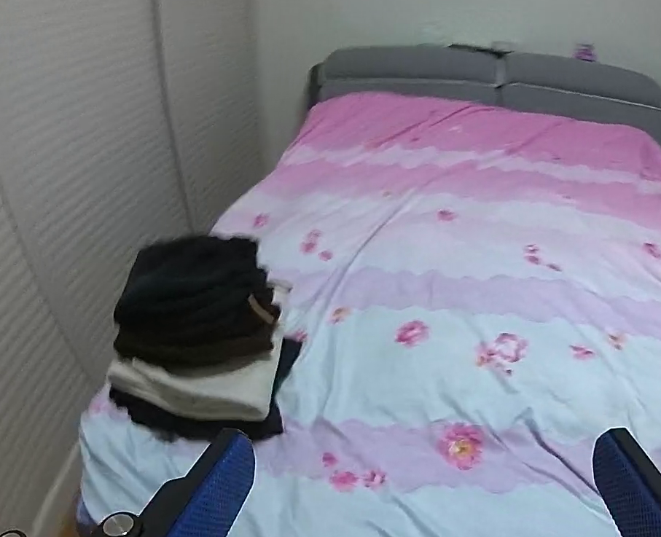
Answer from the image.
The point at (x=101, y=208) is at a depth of 1.48 m.
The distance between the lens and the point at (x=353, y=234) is 1.15 m.
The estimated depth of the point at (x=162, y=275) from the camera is 0.68 m.
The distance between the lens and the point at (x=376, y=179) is 1.43 m.
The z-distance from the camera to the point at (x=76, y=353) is 1.36 m.
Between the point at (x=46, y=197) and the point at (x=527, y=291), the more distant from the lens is the point at (x=46, y=197).
